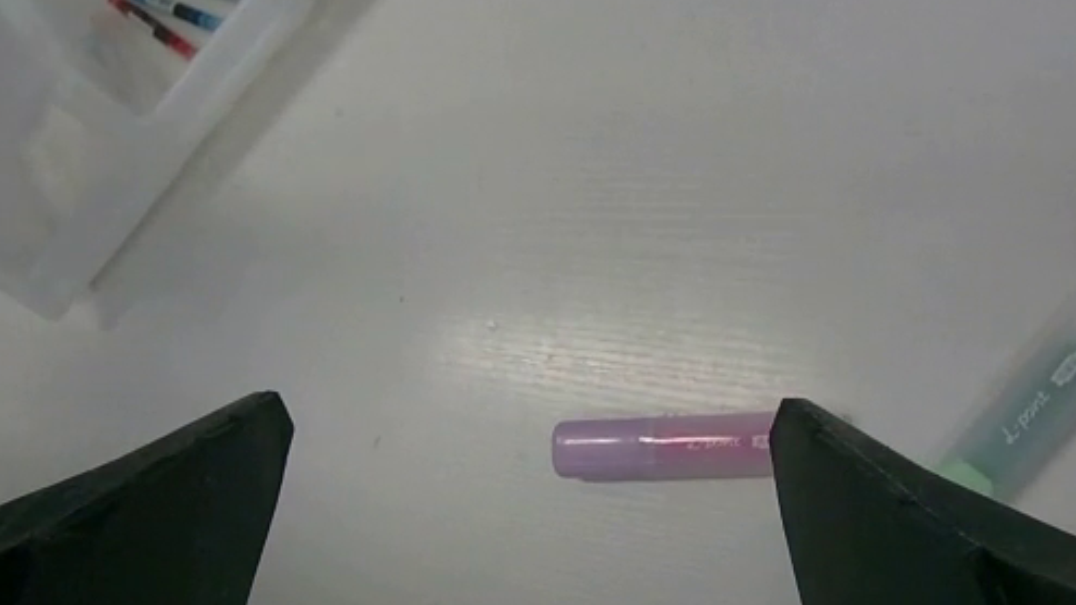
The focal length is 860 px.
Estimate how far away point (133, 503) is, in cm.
9.8
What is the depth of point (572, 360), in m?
0.377
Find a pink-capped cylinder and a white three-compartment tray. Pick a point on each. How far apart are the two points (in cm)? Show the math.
Pink-capped cylinder: pixel (666, 445), depth ≈ 34.0 cm
White three-compartment tray: pixel (92, 105), depth ≈ 44.6 cm
Offset in the image plane ≈ 33.0 cm
Depth offset = 44.6 - 34.0 = 10.6 cm
Distance = √(offset in the image plane² + depth offset²) = √(33.0² + 10.6²) = 34.7 cm
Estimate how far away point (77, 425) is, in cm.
50.8
